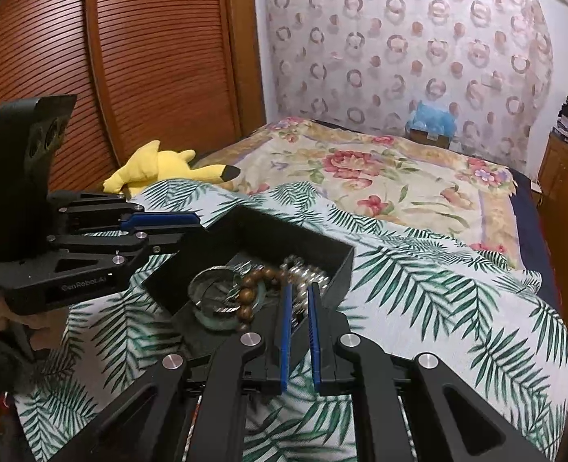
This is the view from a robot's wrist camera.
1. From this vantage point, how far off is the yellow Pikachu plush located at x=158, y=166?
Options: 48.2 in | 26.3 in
26.3 in
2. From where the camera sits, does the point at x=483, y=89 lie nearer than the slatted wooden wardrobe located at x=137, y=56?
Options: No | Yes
No
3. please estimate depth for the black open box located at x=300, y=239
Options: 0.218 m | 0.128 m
0.218 m
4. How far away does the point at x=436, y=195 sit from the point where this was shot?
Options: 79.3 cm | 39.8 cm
79.3 cm
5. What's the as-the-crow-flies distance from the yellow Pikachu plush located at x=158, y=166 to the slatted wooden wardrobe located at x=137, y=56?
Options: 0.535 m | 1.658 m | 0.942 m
0.535 m
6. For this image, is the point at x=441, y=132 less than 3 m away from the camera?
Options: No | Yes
Yes
